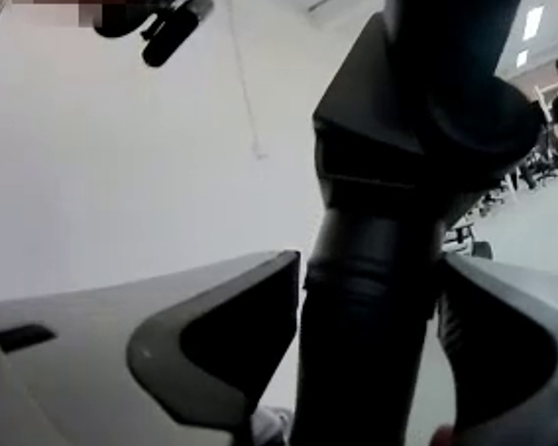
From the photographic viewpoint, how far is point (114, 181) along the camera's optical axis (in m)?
1.05

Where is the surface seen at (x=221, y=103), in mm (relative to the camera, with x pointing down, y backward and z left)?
(-565, -1422, 307)

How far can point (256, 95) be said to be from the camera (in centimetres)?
160.4

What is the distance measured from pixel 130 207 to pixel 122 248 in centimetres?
14.3

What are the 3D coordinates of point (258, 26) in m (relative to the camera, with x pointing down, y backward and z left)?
(-1.237, -1.688, 0.202)

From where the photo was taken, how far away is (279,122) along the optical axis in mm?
1704

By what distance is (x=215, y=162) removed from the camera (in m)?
1.36

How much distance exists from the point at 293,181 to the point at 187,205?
2.162 ft

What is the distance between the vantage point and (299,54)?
1973 millimetres

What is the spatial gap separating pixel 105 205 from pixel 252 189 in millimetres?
666

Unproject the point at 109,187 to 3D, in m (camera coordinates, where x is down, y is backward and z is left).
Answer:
(-0.088, -1.035, 0.587)

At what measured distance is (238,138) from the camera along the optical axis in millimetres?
1475

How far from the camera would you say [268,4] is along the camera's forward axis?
1784 mm

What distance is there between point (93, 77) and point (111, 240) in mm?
581

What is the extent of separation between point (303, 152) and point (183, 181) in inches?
32.34

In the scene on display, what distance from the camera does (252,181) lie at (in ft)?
4.91

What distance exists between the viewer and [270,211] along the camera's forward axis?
154.8 cm
